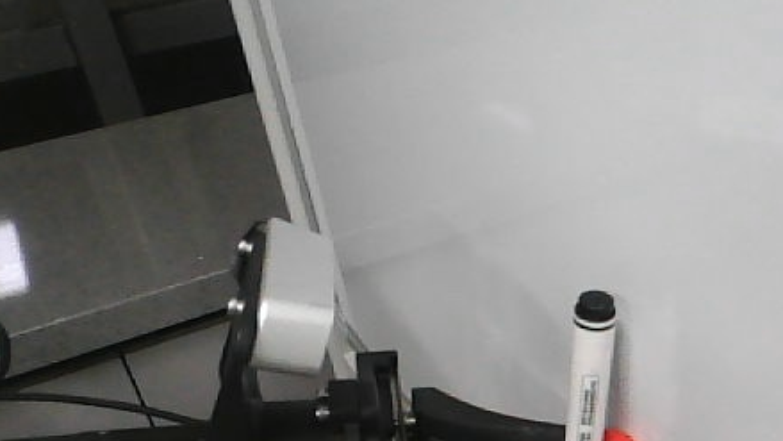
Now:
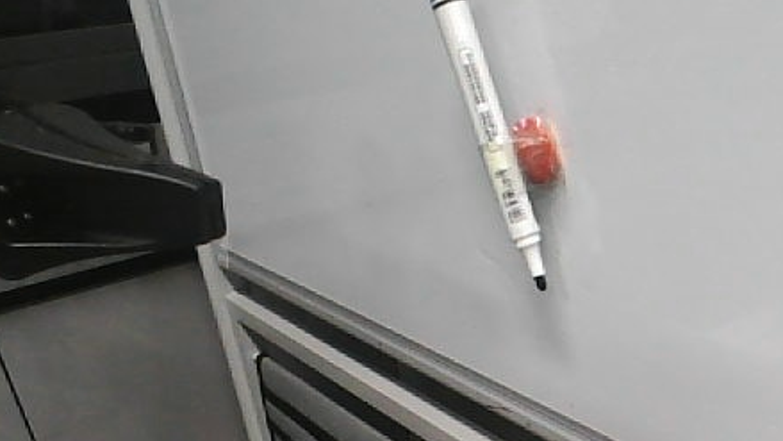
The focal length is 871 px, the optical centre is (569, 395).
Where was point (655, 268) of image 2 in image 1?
out of view
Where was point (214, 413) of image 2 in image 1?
hidden
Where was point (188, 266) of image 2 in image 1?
hidden
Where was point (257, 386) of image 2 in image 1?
hidden
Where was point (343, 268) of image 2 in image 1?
hidden
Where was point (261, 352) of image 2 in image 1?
hidden
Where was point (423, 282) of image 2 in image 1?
out of view
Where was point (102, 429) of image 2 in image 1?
out of view
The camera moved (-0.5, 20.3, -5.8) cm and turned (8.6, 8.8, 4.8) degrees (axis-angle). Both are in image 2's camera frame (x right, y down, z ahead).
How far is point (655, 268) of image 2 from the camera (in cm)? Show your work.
Match in image 1: out of view, so can't triangulate
Estimated depth ≈ 37.6 cm
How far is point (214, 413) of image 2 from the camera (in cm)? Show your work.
Match in image 1: hidden, so can't triangulate
Estimated depth ≈ 102.3 cm
